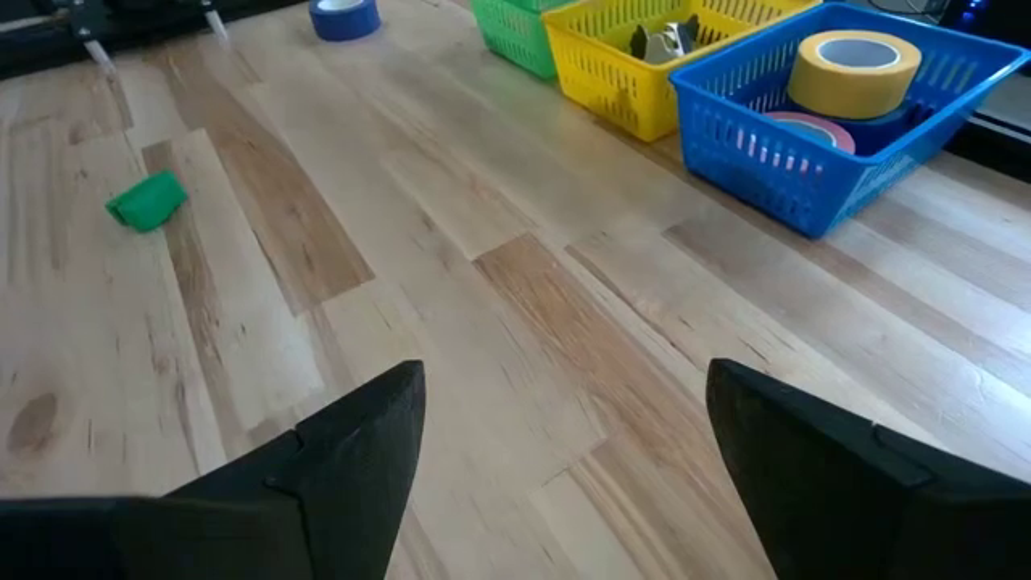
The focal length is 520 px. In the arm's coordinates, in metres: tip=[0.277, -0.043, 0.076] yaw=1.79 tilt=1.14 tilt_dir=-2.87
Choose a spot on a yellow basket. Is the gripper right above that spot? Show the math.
Yellow basket: at (621, 86)
Where the gripper would land: (587, 534)
Gap right in the image ≈ 0.041 m
Gap up in the image ≈ 0.248 m
Image right, in the arm's axes = (cos(yaw), sin(yaw)) = (cos(1.79), sin(1.79)) = (-0.217, 0.976)
Image up, in the arm's axes = (-sin(yaw), cos(yaw)) = (-0.976, -0.217)
Move = gap right × image right + gap up × image up = 0.041 × (-0.217, 0.976) + 0.248 × (-0.976, -0.217) = (-0.251, -0.014) m
New position = tip + move = (0.277, -0.043) + (-0.251, -0.014) = (0.026, -0.057) m
Distance to move = √((-0.251)² + (-0.014)²) = 0.251 m
Lined up (within 0.02 m)? 0.251 ≥ 0.02, so no
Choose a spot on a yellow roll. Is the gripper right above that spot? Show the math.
Yellow roll: at (857, 65)
Where the gripper would land: (587, 534)
Gap right in the image ≈ 0.173 m
Gap up in the image ≈ 0.235 m
Image right, in the arm's axes = (cos(yaw), sin(yaw)) = (cos(1.79), sin(1.79)) = (-0.217, 0.976)
Image up, in the arm's axes = (-sin(yaw), cos(yaw)) = (-0.976, -0.217)
Move = gap right × image right + gap up × image up = 0.173 × (-0.217, 0.976) + 0.235 × (-0.976, -0.217) = (-0.267, 0.118) m
New position = tip + move = (0.277, -0.043) + (-0.267, 0.118) = (0.010, 0.075) m
Distance to move = √((-0.267)² + 0.118²) = 0.292 m
Lined up (within 0.02 m)? 0.292 ≥ 0.02, so no
